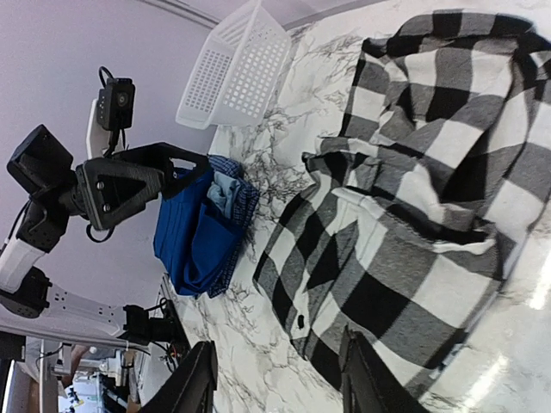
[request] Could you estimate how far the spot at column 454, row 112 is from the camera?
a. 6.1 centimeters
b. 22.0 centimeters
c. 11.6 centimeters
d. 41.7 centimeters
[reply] b. 22.0 centimeters
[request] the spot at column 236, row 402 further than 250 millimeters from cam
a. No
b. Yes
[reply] b. Yes
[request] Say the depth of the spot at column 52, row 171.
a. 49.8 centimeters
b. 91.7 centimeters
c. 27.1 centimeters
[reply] c. 27.1 centimeters
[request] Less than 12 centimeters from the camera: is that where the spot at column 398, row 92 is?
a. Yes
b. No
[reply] b. No
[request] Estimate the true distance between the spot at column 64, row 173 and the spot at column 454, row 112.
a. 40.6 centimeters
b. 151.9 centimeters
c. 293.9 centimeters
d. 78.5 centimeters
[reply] a. 40.6 centimeters
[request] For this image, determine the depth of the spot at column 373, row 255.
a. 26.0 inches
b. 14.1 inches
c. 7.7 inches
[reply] c. 7.7 inches
